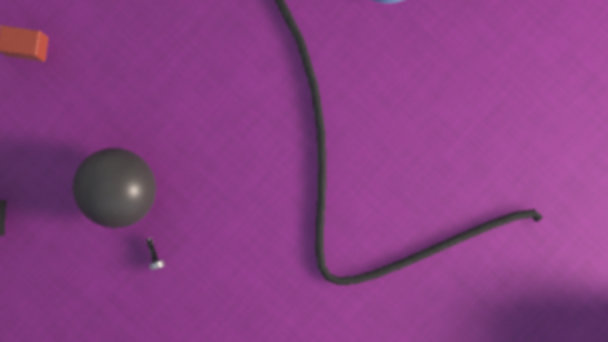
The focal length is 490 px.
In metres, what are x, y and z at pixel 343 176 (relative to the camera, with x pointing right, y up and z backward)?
(0.028, -0.005, -0.377)

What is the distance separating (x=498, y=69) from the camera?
0.395 m

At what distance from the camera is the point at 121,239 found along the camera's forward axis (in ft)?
1.171

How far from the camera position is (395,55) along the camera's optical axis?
38.9cm

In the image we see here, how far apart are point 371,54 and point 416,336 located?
0.216 m

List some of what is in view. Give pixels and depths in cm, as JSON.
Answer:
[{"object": "ball", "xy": [114, 187], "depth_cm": 30.6}, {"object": "bolt", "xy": [154, 256], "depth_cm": 35.0}]

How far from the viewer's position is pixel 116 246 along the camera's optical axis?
14.02 inches

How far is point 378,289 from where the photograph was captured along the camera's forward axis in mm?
373

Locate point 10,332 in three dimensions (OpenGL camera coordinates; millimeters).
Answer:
(-224, -123, -343)

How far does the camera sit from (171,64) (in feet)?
1.220

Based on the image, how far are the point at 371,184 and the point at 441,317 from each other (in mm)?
114

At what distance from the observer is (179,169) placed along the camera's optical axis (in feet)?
1.200

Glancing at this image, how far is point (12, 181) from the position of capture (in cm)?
35.3
